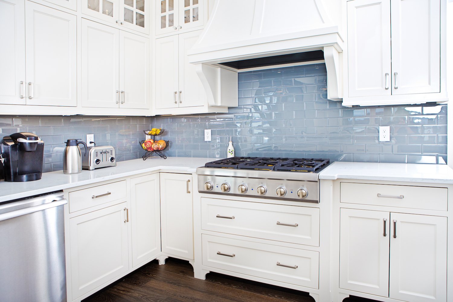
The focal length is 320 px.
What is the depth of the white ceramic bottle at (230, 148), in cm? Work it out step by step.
Opposite edges: (230, 136), (230, 157)
Actual size ≈ 20.1 cm
Size in the image = 157 - 136 = 21 px
Depth = focal length · actual size / size in the image = 320 · 20.1 / 21 = 306.3 cm
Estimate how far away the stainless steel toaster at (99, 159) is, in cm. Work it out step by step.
Opposite edges: (82, 157), (115, 157)
Actual size ≈ 27.2 cm
Size in the image = 115 - 82 = 33 px
Depth = focal length · actual size / size in the image = 320 · 27.2 / 33 = 263.8 cm
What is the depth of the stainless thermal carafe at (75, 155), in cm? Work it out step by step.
Opposite edges: (77, 139), (69, 174)
Actual size ≈ 26.3 cm
Size in the image = √((77 - 69)² + (174 - 139)²) = 36 px
Depth = focal length · actual size / size in the image = 320 · 26.3 / 36 = 233.8 cm
